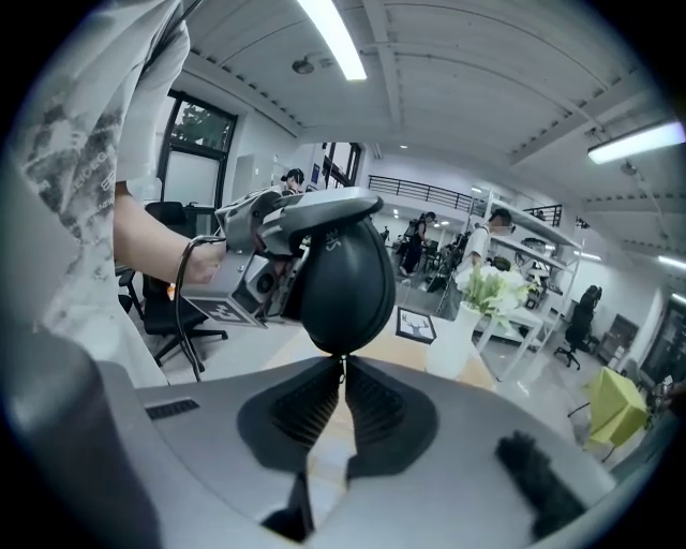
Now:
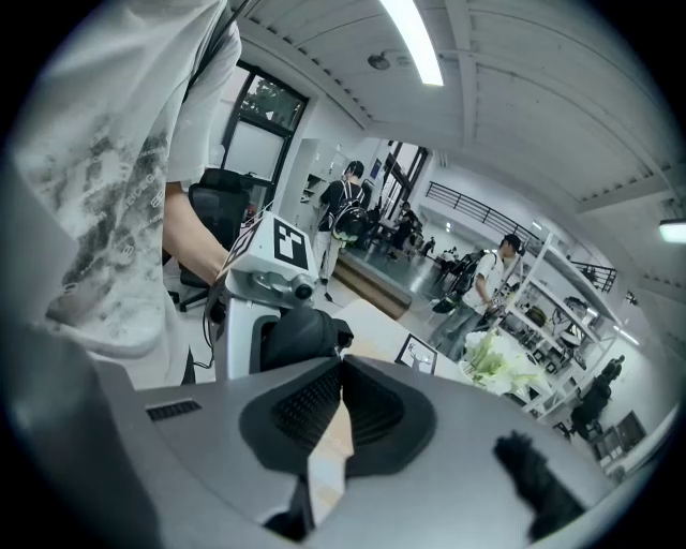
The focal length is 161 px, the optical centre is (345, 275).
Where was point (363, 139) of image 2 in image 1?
[298, 147]
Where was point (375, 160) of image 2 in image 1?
[313, 165]
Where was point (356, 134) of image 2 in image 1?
[290, 143]
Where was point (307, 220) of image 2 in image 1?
hidden
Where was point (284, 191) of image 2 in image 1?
hidden
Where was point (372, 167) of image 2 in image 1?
[311, 173]
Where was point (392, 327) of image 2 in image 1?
hidden
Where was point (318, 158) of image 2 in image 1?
[257, 172]
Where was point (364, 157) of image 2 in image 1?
[302, 163]
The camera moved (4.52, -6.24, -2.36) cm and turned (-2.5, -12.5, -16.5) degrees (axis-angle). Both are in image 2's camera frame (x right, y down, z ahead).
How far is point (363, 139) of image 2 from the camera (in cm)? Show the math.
Match in image 1: (298, 147)
Lens distortion: too large to triangulate
Estimated depth ≈ 262.8 cm
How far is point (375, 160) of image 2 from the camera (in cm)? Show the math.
Match in image 1: (313, 165)
Lens distortion: too large to triangulate
Estimated depth ≈ 318.1 cm
